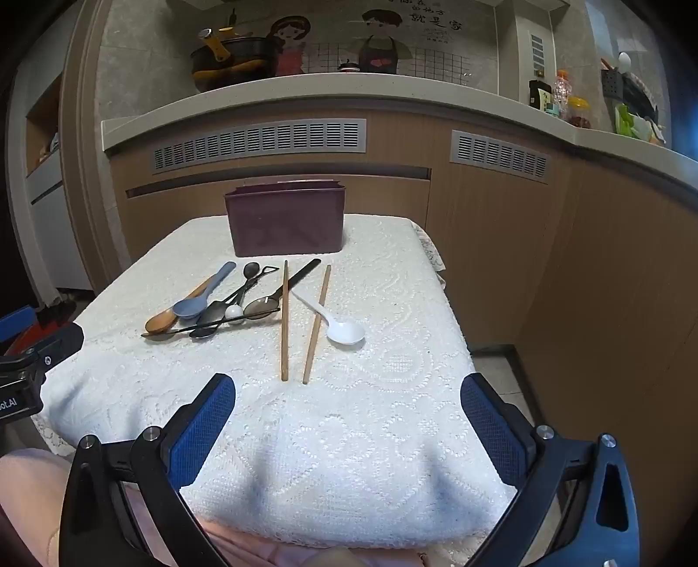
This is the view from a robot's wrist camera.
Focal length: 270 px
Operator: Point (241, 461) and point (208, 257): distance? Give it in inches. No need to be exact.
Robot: Looks like 14 inches.
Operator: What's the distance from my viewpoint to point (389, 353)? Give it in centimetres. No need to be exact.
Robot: Close to 25 centimetres.
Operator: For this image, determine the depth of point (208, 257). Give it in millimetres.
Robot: It's 418 millimetres away.
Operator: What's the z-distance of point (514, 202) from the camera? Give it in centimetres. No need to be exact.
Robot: Looks like 56 centimetres.
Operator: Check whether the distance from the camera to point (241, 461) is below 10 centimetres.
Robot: No.
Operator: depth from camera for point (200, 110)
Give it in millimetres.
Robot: About 454 millimetres.
